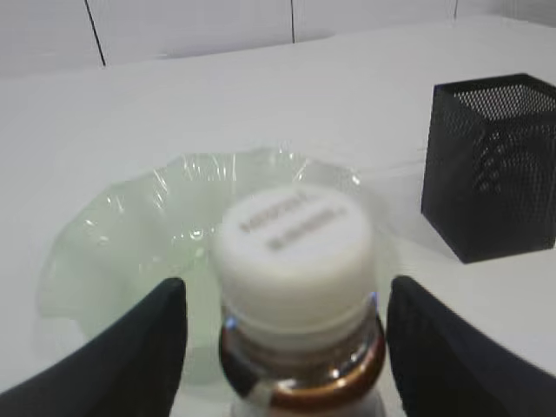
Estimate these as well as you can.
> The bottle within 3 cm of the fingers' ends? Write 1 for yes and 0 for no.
0
